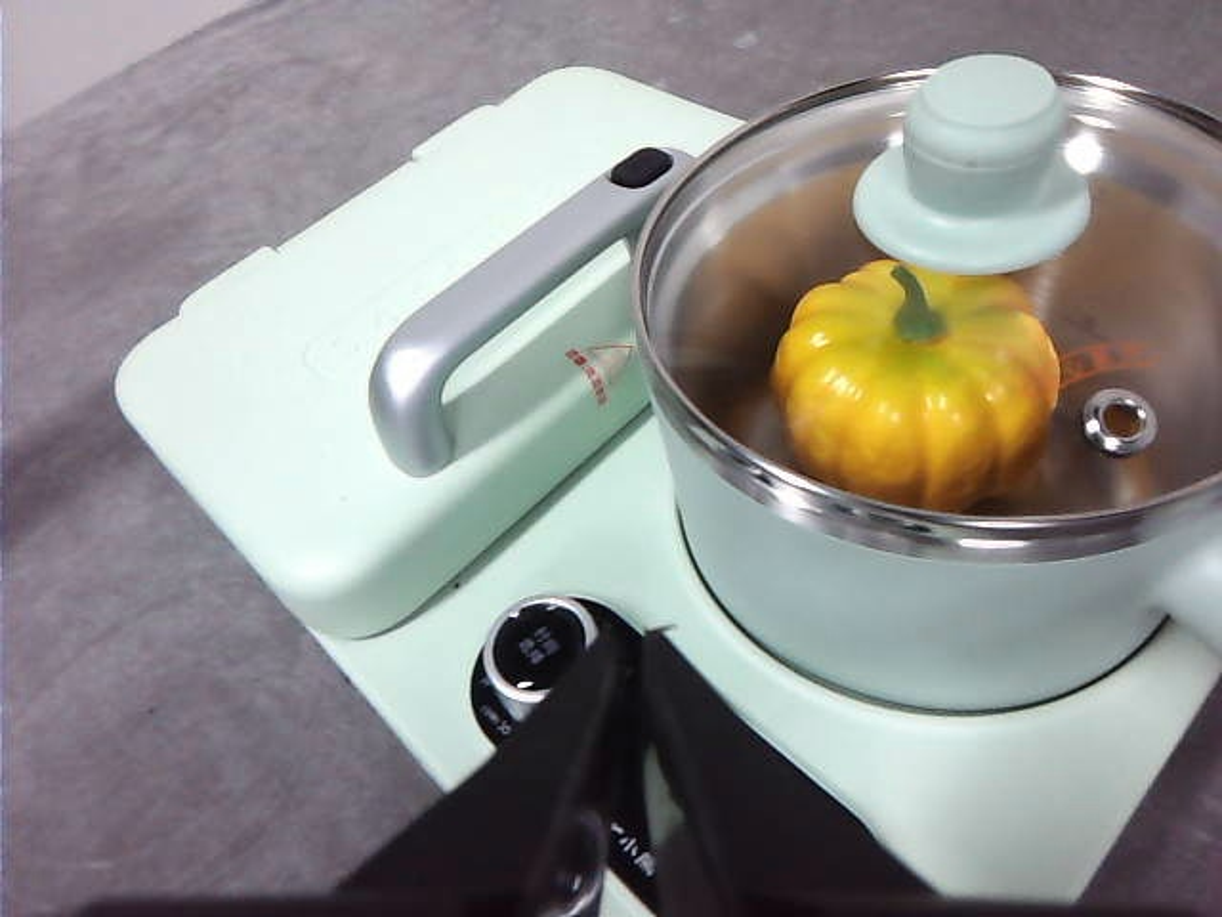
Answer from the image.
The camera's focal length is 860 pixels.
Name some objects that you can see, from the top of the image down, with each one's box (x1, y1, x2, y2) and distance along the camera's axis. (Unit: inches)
- glass pot lid: [636, 73, 1222, 537], 9.3 in
- yellow pumpkin: [771, 260, 1060, 512], 9.4 in

